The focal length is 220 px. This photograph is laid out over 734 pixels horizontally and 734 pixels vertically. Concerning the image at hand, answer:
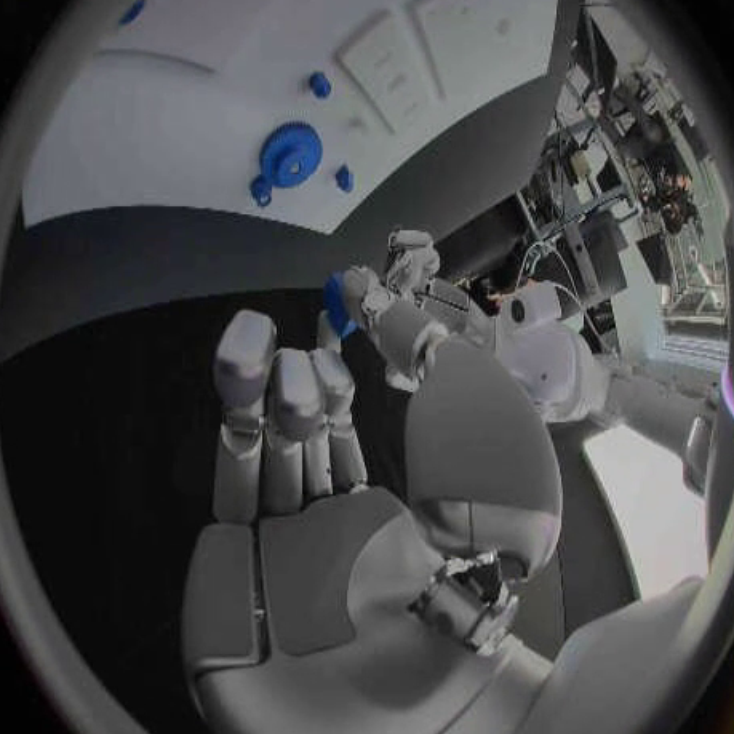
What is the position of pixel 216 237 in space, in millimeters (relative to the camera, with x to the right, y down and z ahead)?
(-177, -122, 200)

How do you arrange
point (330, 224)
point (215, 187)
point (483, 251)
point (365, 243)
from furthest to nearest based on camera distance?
1. point (483, 251)
2. point (365, 243)
3. point (330, 224)
4. point (215, 187)

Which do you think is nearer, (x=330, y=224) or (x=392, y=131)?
(x=392, y=131)

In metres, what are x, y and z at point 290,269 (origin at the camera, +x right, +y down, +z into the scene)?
(-0.144, -0.147, 0.375)

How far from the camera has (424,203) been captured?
0.381 meters

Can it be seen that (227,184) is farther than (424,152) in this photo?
No

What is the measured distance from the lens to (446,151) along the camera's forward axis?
24.5 centimetres

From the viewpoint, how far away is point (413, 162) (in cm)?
24.9

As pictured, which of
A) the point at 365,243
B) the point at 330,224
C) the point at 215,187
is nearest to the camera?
the point at 215,187

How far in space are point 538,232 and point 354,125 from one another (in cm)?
123.0

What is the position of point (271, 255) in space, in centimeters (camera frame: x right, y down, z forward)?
(-15.0, -14.0, 30.0)

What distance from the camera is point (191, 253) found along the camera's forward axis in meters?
0.191

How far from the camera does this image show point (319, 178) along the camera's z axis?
208 mm

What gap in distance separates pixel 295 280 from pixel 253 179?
0.269m

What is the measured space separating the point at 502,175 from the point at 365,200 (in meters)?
0.346

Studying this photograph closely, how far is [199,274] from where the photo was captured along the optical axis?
23.2 cm

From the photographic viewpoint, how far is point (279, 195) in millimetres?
201

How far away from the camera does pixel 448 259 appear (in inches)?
53.35

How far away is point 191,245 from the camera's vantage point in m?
0.181

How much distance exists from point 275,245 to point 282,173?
14.4cm

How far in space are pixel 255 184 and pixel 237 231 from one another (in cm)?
7.1

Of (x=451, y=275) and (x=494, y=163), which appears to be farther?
(x=451, y=275)

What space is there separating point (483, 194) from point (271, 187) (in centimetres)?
50.9
